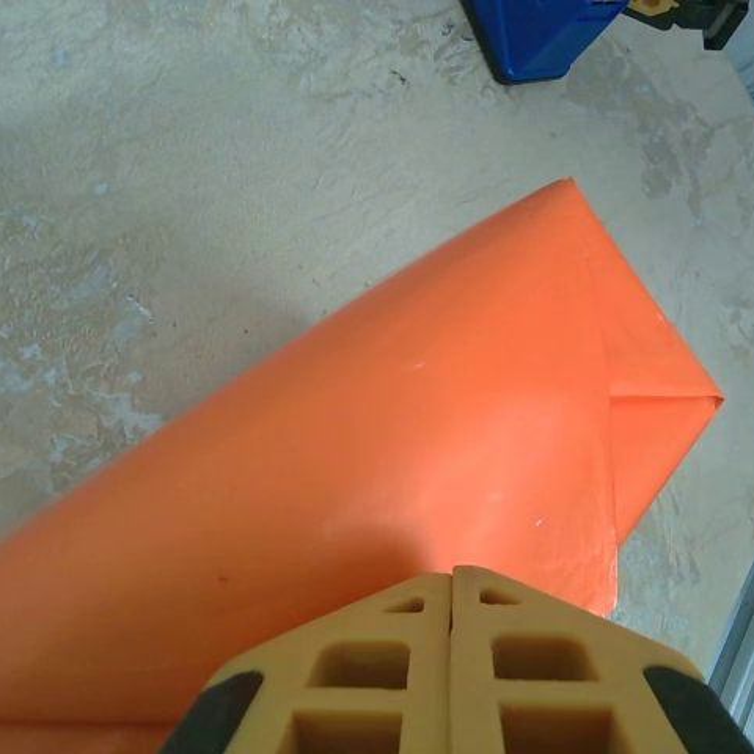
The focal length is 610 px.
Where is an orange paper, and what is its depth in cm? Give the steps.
Position in the image: (494, 412)
Endpoints: (66, 722), (674, 331)
Size in pixels = √((674 − 66)² + (722 − 331)²) = 723 px
Physical size ≈ 12.7 cm
Distance from the camera = focal length × physical size ÷ size in pixels = 610 × 12.7 ÷ 723 = 10.7 cm
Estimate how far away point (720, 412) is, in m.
0.420
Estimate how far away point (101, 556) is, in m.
0.076
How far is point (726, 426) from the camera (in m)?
0.423
